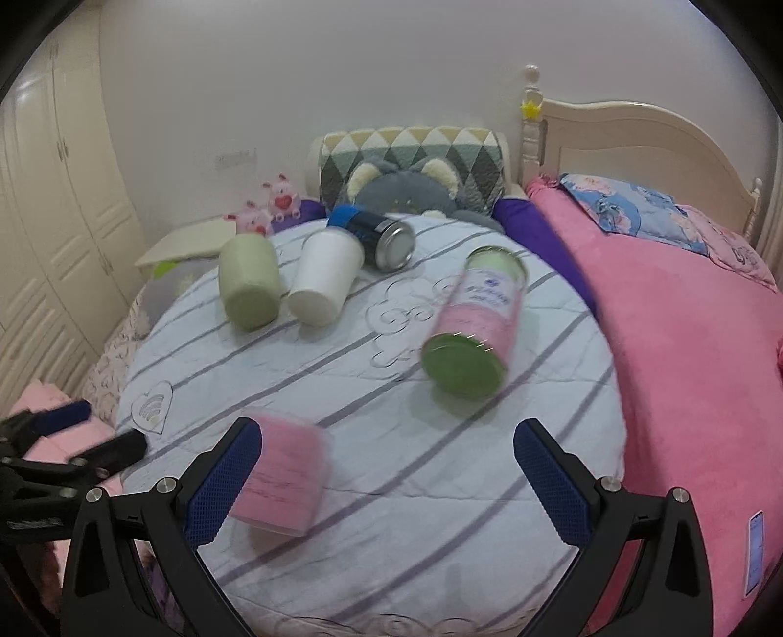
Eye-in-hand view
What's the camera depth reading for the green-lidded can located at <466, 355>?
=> 192mm
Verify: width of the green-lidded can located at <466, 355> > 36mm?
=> yes
